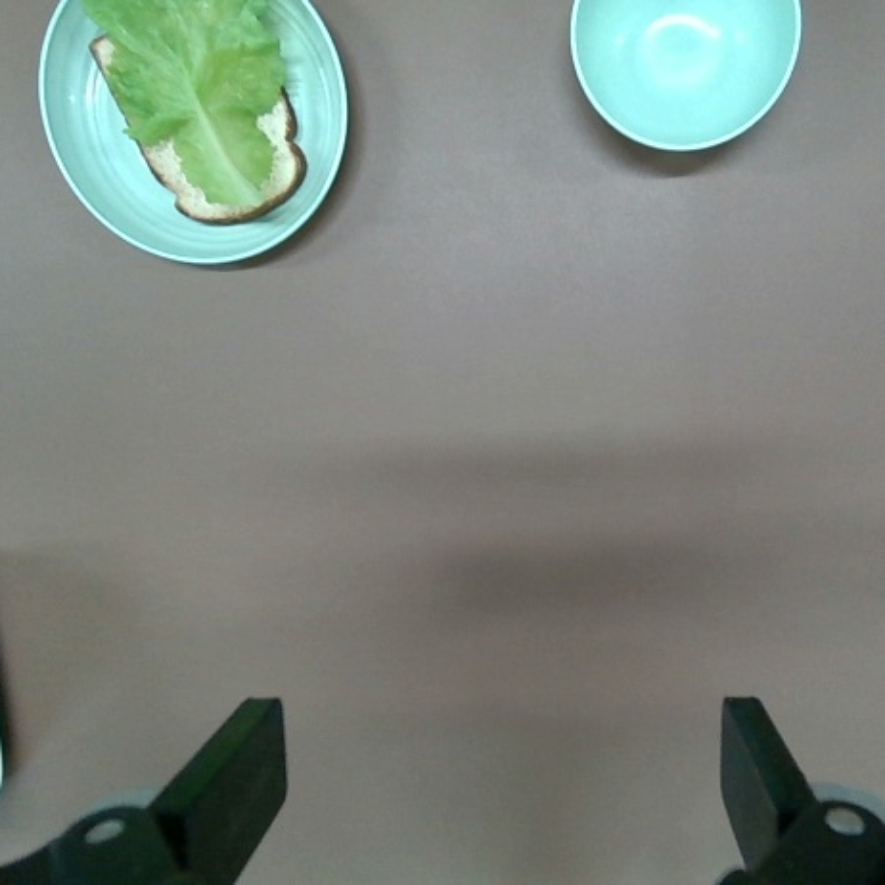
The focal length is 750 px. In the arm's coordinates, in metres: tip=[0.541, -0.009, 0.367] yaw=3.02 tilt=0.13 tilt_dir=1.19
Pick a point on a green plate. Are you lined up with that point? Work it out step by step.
Green plate: pixel (315, 138)
Spot straight below the gripper: (554, 411)
Offset right in the picture ≈ -0.156 m
Offset up in the picture ≈ 0.186 m
Picture right, in the arm's axes = (cos(yaw), sin(yaw)) = (cos(3.02), sin(3.02)) = (-0.993, 0.121)
Picture up, in the arm's axes = (-sin(yaw), cos(yaw)) = (-0.121, -0.993)
Move = offset right × picture right + offset up × picture up = -0.156 × (-0.993, 0.121) + 0.186 × (-0.121, -0.993) = (0.132, -0.204) m
Goal = tip + move = (0.541, -0.009) + (0.132, -0.204) = (0.673, -0.213) m
Length of the move = √(0.132² + (-0.204)²) = 0.243 m
Lined up (within 0.02 m)? 0.243 ≥ 0.02, so no
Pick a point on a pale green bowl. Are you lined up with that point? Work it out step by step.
Pale green bowl: pixel (682, 52)
Spot straight below the gripper: (554, 411)
Offset right in the picture ≈ 0.086 m
Offset up in the picture ≈ 0.234 m
Picture right, in the arm's axes = (cos(yaw), sin(yaw)) = (cos(3.02), sin(3.02)) = (-0.993, 0.121)
Picture up, in the arm's axes = (-sin(yaw), cos(yaw)) = (-0.121, -0.993)
Move = offset right × picture right + offset up × picture up = 0.086 × (-0.993, 0.121) + 0.234 × (-0.121, -0.993) = (-0.114, -0.222) m
Goal = tip + move = (0.541, -0.009) + (-0.114, -0.222) = (0.427, -0.231) m
Length of the move = √((-0.114)² + (-0.222)²) = 0.250 m
Lined up (within 0.02 m)? 0.250 ≥ 0.02, so no
